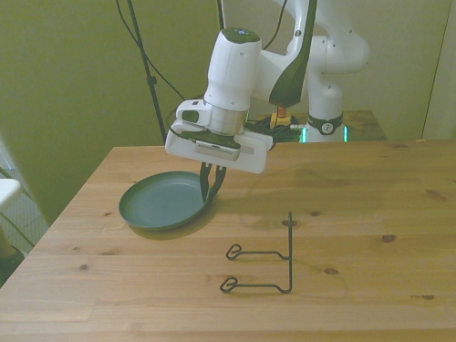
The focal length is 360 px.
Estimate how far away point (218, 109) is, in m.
0.632
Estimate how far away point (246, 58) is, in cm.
59.9
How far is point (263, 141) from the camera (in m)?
0.688
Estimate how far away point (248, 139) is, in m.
0.685
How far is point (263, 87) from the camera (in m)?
0.685
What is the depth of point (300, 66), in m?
0.678
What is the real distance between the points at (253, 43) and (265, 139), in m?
0.183
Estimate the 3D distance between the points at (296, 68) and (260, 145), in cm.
16.0
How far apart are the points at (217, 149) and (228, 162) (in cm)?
3.5
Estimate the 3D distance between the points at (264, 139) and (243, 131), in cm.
4.4
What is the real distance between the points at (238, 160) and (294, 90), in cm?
17.3
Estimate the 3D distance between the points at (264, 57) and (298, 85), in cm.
8.5
